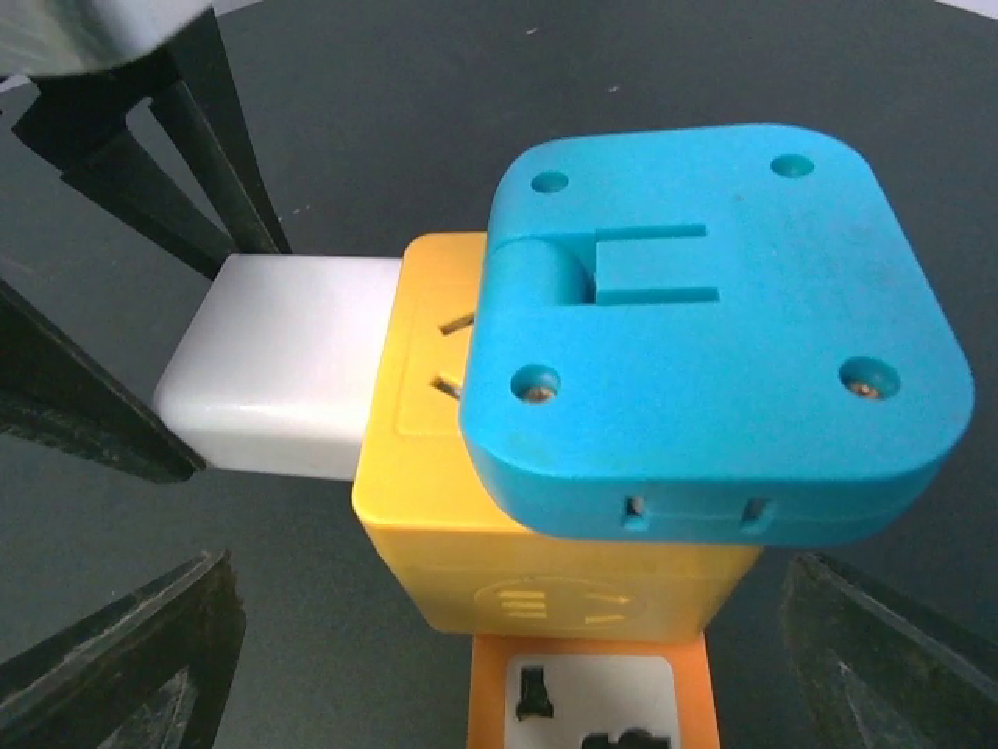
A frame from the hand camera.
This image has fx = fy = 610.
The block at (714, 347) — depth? About 6.9 centimeters from the camera.
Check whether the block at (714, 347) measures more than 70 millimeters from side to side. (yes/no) No.
